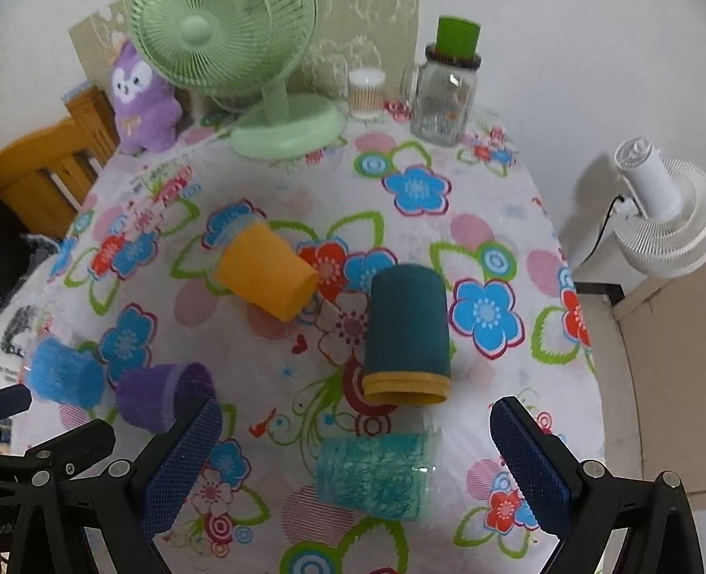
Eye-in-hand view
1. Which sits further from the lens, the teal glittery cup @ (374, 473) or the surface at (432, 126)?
The surface at (432, 126)
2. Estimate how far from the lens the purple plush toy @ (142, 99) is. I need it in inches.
14.2in
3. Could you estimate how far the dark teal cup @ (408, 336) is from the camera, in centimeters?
22.8cm
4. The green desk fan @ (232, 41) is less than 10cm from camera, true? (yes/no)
No
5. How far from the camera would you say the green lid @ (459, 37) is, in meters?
0.286m
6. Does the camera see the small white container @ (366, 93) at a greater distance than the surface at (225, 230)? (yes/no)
Yes
